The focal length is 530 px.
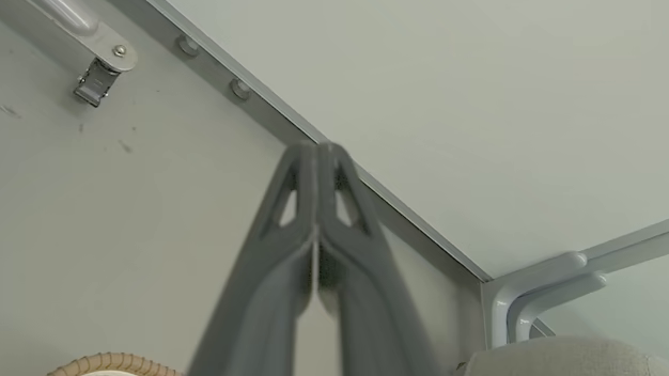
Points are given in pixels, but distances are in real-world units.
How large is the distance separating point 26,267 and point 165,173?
19.7 cm

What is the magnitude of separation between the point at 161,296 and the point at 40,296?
12.5 centimetres

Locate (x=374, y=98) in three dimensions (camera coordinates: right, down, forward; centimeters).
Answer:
(5.5, -12.1, 69.7)

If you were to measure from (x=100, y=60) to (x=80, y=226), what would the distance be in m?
0.180

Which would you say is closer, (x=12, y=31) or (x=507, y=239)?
(x=12, y=31)

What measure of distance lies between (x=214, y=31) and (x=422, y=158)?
13.57 inches

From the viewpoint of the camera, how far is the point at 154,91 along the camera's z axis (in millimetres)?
663

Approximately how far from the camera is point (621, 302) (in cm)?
95.3

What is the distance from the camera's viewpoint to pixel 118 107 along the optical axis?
611 millimetres

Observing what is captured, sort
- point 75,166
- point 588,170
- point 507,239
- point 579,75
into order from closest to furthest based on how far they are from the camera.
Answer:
point 75,166 < point 579,75 < point 588,170 < point 507,239

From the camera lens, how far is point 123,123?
610 millimetres

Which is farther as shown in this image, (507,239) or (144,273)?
(507,239)

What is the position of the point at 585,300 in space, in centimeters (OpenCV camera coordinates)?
(43.9, 19.5, 96.2)

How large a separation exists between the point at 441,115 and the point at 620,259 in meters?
0.409

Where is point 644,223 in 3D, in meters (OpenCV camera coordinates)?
(0.460, 0.051, 0.804)

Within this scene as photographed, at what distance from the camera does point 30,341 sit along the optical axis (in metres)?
0.453

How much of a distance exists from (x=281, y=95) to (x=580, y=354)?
484 mm

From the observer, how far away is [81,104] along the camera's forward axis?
57.8 cm

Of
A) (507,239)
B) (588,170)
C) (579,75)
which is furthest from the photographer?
(507,239)

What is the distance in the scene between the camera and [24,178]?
1.635 ft

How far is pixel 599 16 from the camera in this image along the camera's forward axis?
0.574 meters

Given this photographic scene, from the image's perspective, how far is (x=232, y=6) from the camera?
0.621 metres

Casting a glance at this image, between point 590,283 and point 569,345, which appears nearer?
point 569,345
